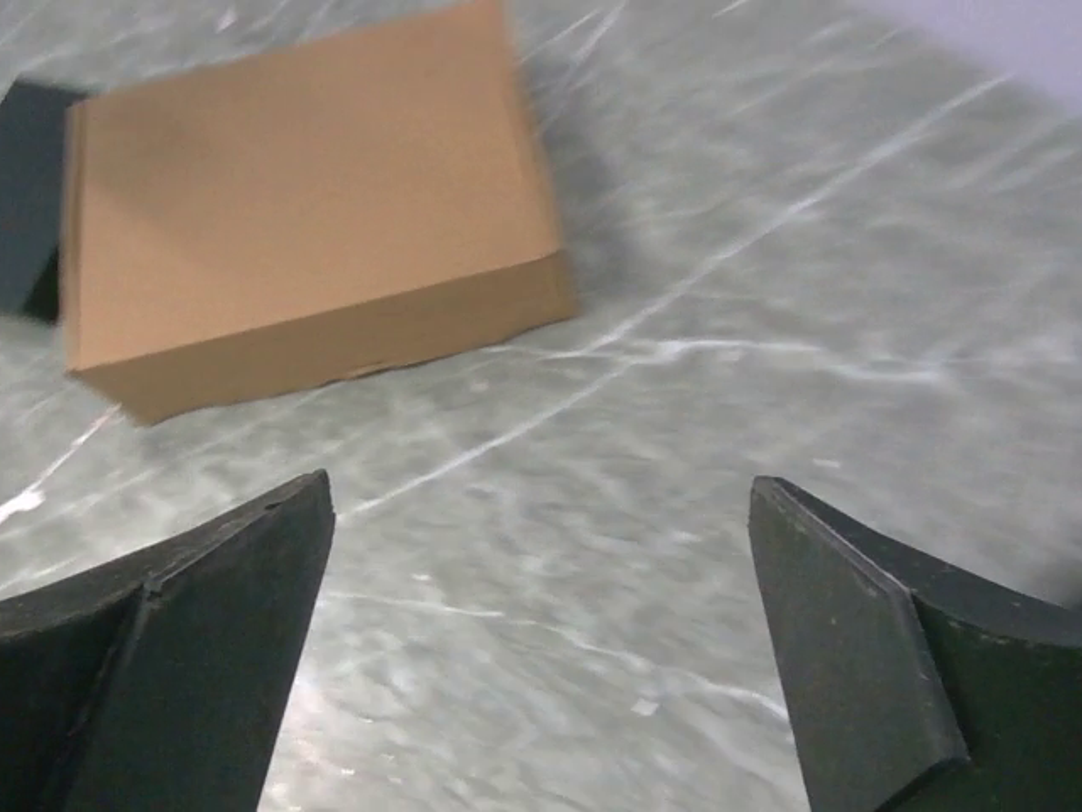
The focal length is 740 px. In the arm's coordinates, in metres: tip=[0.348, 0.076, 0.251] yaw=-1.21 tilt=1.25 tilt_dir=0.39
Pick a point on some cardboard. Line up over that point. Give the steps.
Cardboard: pixel (315, 232)
Spot straight below the gripper: (595, 613)
Gap right in the picture: about -0.142 m
Gap up in the picture: about 0.186 m
Picture right, in the arm's axes = (cos(yaw), sin(yaw)) = (cos(-1.21), sin(-1.21)) = (0.353, -0.936)
Picture up, in the arm's axes = (-sin(yaw), cos(yaw)) = (0.936, 0.353)
Move = gap right * picture right + gap up * picture up = -0.142 * (0.353, -0.936) + 0.186 * (0.936, 0.353) = (0.124, 0.199) m
Goal = tip + move = (0.348, 0.076) + (0.124, 0.199) = (0.472, 0.275) m
Distance to move = sqrt(0.124^2 + 0.199^2) = 0.234 m
Lined up to begin with (within 0.02 m)? 0.234 >= 0.02, so no
